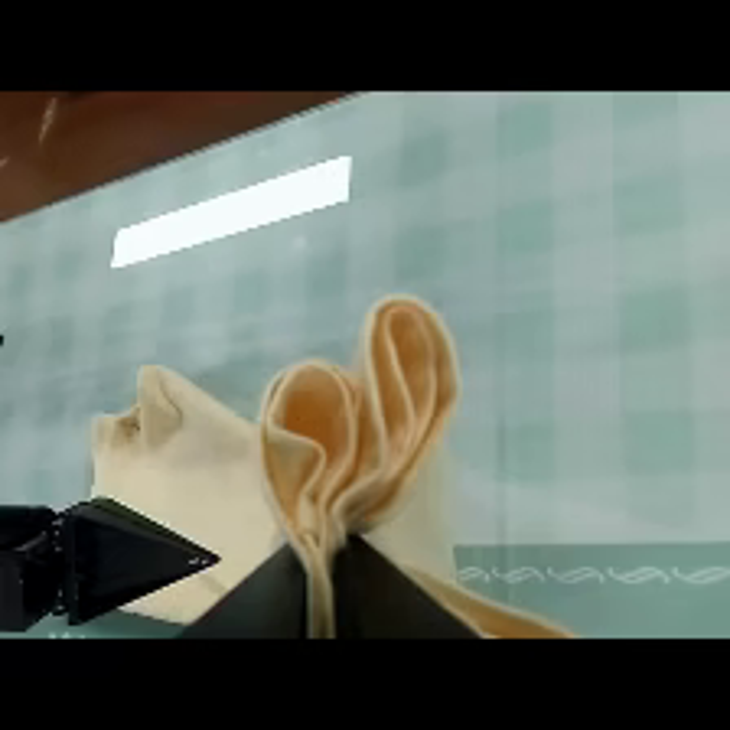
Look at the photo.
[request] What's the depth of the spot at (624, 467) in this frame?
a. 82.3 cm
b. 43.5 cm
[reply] b.
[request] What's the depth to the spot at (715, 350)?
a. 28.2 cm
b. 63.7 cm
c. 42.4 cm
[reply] c.
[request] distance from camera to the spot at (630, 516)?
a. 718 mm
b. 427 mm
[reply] b.
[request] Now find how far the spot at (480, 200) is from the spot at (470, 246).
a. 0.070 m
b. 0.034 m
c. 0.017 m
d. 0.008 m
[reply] b.
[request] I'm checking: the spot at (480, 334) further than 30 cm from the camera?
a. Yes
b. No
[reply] a.
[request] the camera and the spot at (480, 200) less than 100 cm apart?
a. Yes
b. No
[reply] a.
